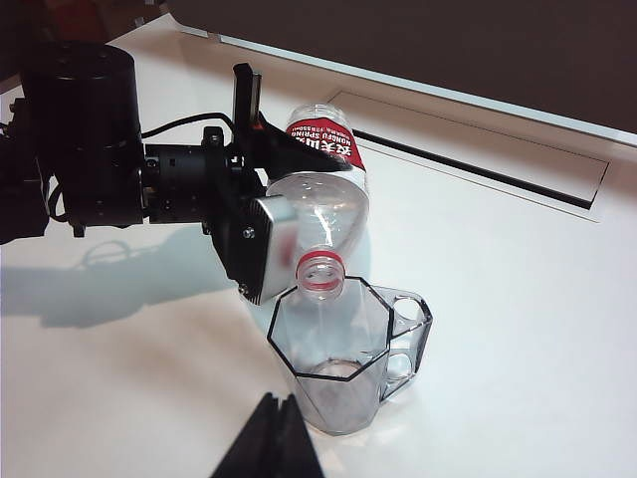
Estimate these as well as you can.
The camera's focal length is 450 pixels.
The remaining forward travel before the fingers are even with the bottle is 8.2 inches.
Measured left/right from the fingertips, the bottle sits 0.4 inches right.
